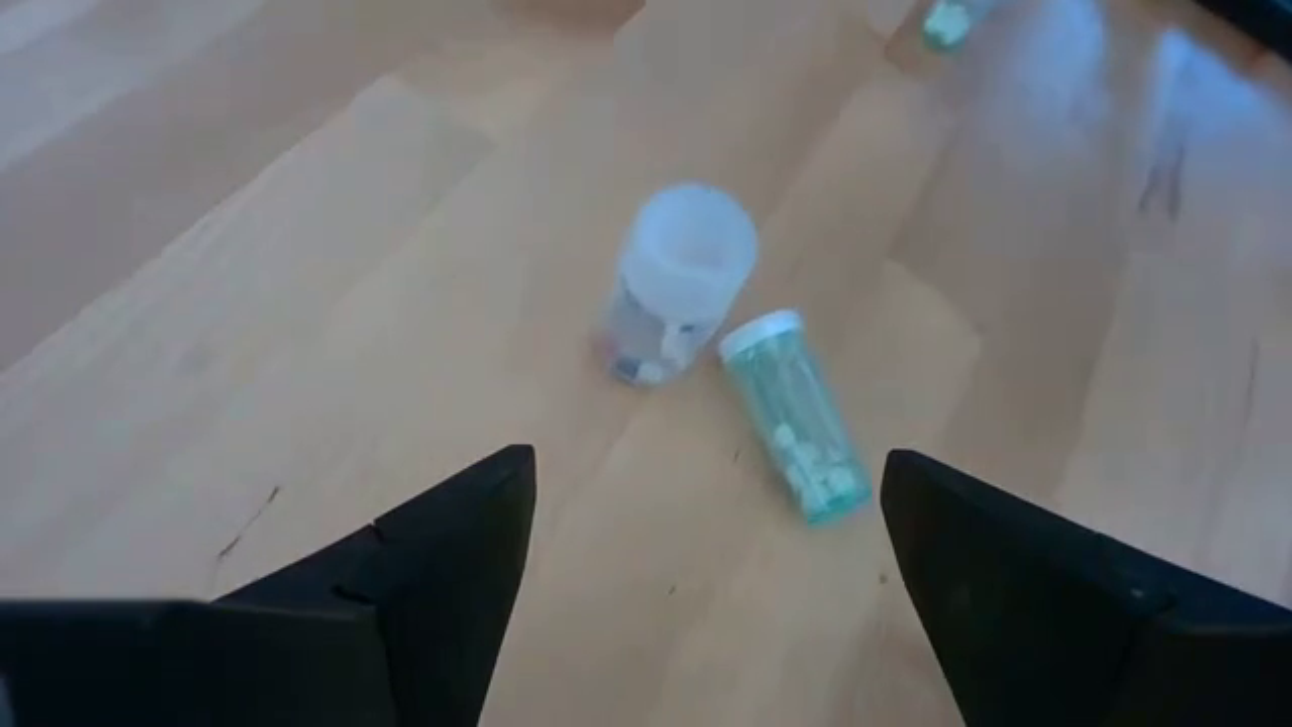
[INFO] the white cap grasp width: 3.1 cm.
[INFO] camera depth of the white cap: 15.9 cm.
